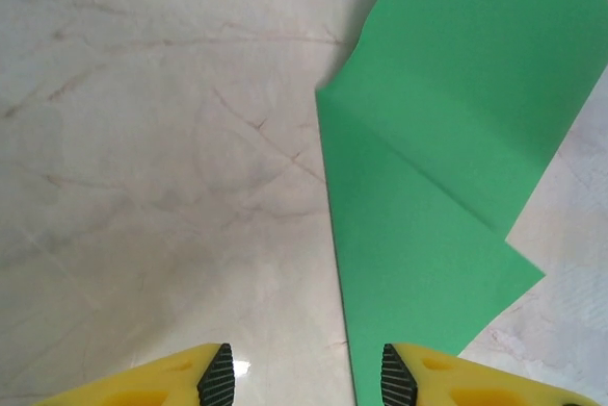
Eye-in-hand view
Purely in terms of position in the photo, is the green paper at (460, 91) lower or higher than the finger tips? higher
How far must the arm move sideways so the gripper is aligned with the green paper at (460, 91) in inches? 2.3 to the right
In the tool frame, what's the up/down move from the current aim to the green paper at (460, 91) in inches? 1.8 up
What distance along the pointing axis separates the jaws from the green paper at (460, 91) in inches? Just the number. 3.5
